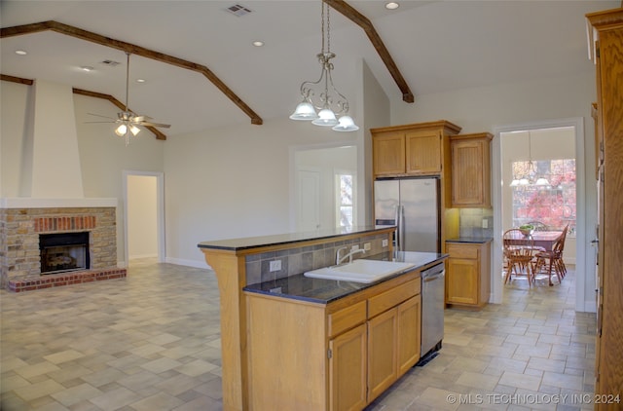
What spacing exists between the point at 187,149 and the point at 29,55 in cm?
350

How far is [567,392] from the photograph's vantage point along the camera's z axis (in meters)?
2.97

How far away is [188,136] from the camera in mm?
8992

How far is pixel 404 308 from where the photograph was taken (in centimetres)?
301

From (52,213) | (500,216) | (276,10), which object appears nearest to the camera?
(276,10)

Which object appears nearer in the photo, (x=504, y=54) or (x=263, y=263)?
(x=263, y=263)

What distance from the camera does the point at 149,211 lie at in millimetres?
10766

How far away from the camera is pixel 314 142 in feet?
23.1

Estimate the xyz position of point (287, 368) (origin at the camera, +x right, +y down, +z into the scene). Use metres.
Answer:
(-0.13, 0.92, 2.33)

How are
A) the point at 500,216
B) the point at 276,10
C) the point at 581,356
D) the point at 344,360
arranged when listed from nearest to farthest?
the point at 344,360 → the point at 581,356 → the point at 276,10 → the point at 500,216

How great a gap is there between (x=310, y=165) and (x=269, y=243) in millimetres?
5285

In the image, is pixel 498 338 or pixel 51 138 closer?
pixel 498 338

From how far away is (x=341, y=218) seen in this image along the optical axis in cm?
888

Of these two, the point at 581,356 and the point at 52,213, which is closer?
the point at 581,356

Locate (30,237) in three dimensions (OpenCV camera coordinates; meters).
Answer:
(-4.70, 0.53, 6.94)

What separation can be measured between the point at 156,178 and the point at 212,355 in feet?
23.3

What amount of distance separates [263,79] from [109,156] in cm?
408

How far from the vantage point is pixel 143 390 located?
3125 mm

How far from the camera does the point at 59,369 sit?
353cm

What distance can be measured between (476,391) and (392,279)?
3.54 feet

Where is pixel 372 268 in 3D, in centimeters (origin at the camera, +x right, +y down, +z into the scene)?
(50, 51, 339)

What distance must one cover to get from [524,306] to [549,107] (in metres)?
2.54

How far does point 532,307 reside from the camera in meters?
5.31
